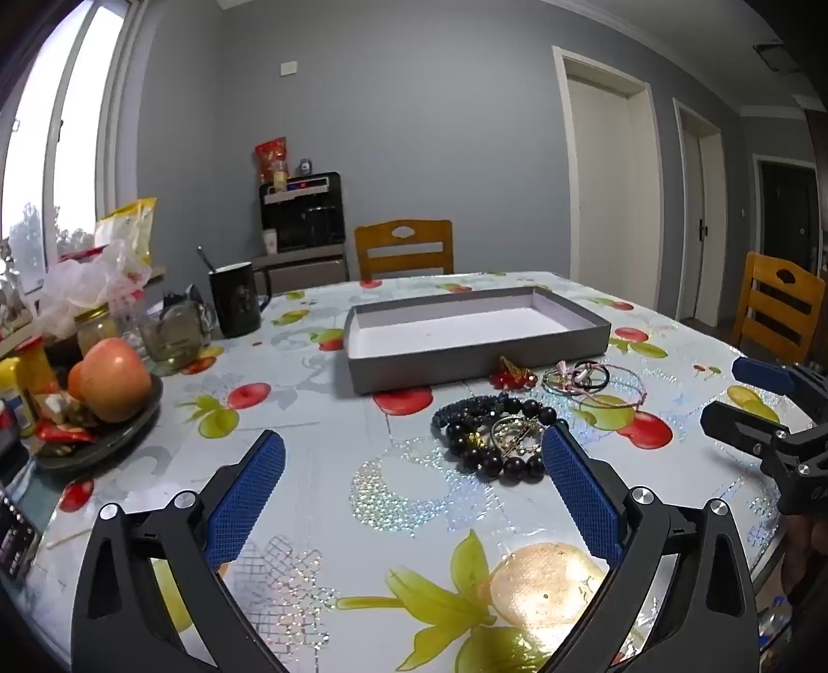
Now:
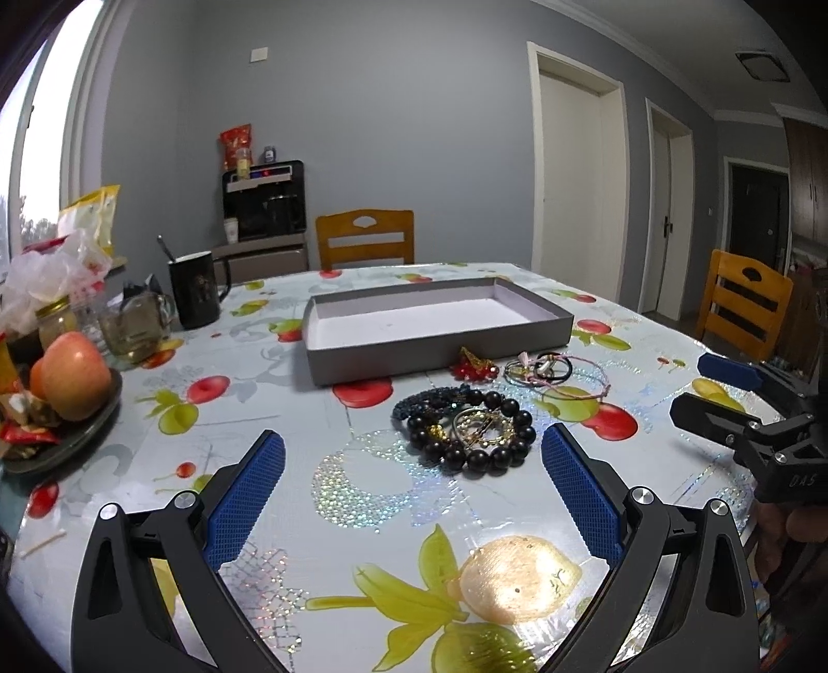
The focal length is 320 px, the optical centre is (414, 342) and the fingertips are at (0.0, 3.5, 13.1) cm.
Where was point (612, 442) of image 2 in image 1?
[646, 450]
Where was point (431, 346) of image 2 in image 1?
[470, 355]
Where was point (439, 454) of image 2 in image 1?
[476, 461]
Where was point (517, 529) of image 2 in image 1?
[549, 536]
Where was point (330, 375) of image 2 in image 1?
[370, 383]
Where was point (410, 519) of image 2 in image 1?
[445, 524]
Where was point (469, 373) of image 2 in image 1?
[507, 382]
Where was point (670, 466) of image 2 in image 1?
[701, 475]
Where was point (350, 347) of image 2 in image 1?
[390, 356]
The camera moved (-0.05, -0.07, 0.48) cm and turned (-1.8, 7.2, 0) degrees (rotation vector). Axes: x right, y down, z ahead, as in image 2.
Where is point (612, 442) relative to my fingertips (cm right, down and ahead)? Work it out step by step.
Same point in image 1: (646, 450)
Lens distortion: too large to triangulate
Depth by eye: about 19.8 cm
Right of the camera: about 14.9 cm
Down from the camera: about 7.5 cm
From the fingertips = (right, down, depth) - fingertips = (14.9, 7.5, 19.8) - (0.0, 3.5, 13.1) = (14.9, 4.0, 6.7) cm
Between the fingers? no
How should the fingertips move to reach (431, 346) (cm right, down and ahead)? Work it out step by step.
Same point in image 1: (470, 355)
Lens distortion: small
With the camera's turn undone = (470, 355) rotated by (1.8, -7.2, 0) degrees = (429, 345)
Parallax in x = 429 - 431 = -2 px, too small to triangulate
Depth by eye: about 29.4 cm
Right of the camera = (x - centre x) * depth / focal length = (431 - 414) * 29.4 / 320 = 1.6 cm
Down from the camera = (y - centre y) * depth / focal length = (346 - 342) * 29.4 / 320 = 0.4 cm
From the fingertips = (right, down, depth) - fingertips = (1.6, 0.4, 29.4) - (0.0, 3.5, 13.1) = (1.6, -3.1, 16.3) cm
Between the fingers? no
